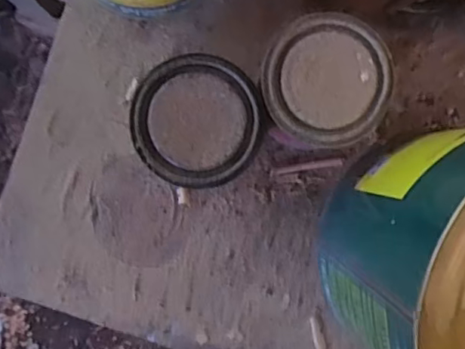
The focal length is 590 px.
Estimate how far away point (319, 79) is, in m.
0.317
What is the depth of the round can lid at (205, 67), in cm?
31.6
